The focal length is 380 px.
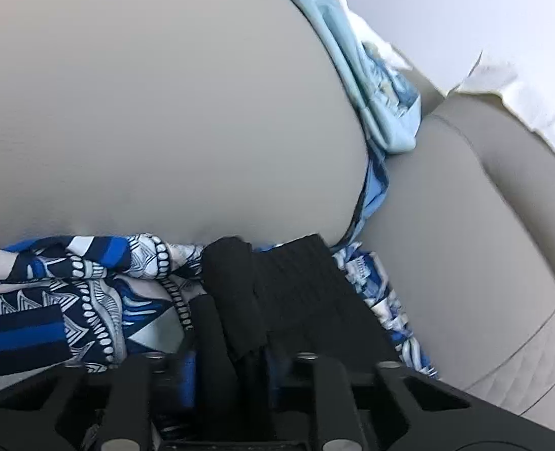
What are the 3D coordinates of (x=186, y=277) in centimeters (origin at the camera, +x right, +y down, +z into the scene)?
(-4.7, 2.7, 19.2)

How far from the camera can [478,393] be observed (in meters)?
0.400

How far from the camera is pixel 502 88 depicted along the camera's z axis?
48.1 cm

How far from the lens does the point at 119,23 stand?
0.132 meters

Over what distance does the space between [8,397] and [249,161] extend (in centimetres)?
19.0

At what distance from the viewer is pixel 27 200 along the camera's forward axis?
111mm

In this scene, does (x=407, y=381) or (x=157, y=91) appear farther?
(x=157, y=91)

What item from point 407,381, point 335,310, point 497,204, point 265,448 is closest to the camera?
point 265,448

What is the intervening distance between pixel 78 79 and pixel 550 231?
0.565 metres

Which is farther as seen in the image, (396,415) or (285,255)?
(285,255)

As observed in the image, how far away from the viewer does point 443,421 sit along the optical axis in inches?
2.56

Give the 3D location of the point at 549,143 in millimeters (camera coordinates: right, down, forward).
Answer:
(408, -127, 449)

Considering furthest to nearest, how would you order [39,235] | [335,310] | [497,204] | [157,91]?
[497,204]
[335,310]
[157,91]
[39,235]

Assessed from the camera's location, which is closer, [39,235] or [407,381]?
[407,381]

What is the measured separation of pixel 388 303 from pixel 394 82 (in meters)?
0.364

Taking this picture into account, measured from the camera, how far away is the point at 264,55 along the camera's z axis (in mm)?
243

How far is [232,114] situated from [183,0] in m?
0.071

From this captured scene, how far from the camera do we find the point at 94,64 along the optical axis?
0.404ft

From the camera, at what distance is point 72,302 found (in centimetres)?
12.9

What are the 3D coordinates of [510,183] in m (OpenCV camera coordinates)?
(0.335, -0.065, 0.467)

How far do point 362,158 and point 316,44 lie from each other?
0.466 ft

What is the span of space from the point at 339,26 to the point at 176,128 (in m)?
0.314

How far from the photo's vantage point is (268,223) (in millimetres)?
277
